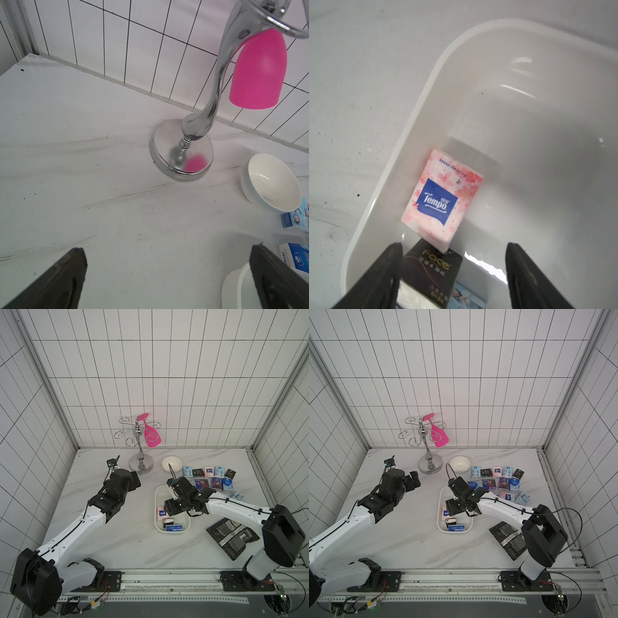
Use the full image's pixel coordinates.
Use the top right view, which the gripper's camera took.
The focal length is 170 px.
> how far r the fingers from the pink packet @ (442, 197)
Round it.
6 centimeters
